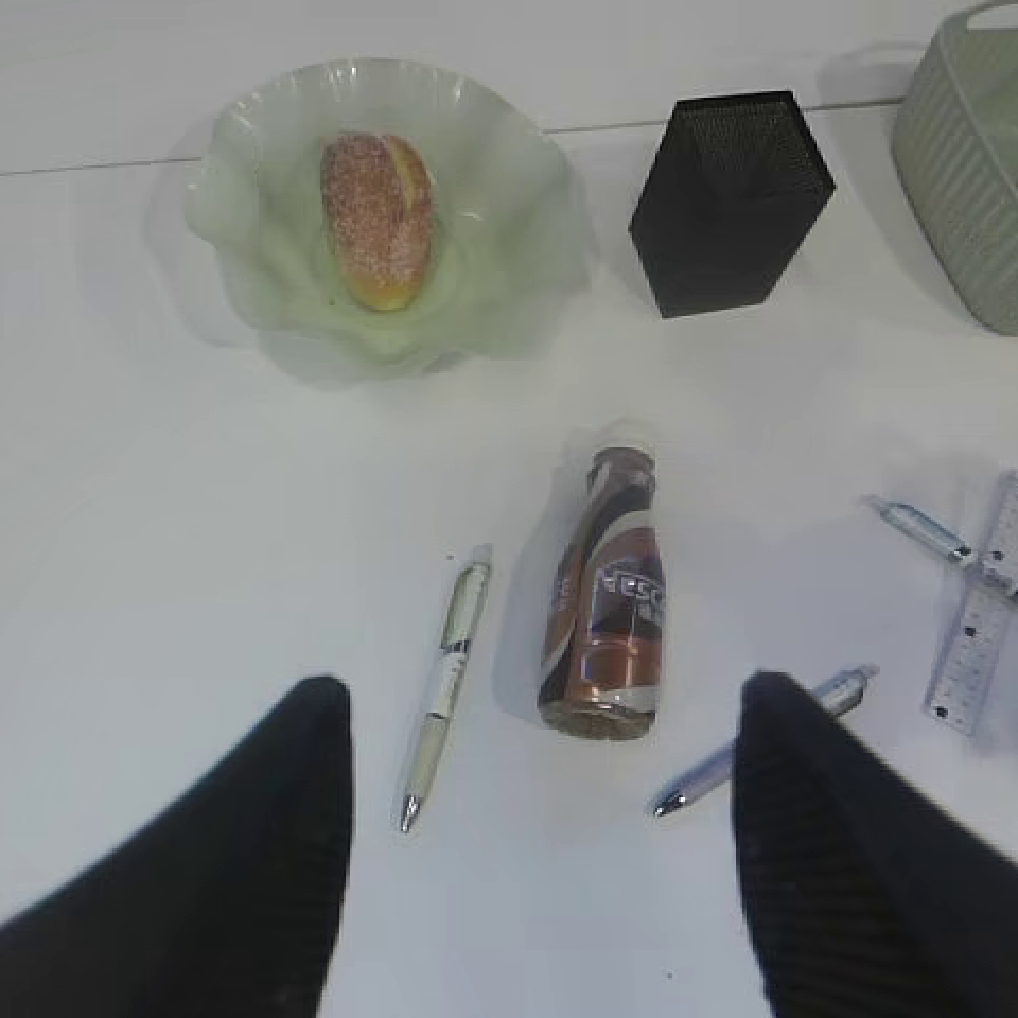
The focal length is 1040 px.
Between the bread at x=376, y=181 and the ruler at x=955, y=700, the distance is 0.420 m.
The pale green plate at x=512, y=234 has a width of 0.221 m.
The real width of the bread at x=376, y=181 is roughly 0.056 m.
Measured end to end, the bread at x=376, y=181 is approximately 0.097 m.
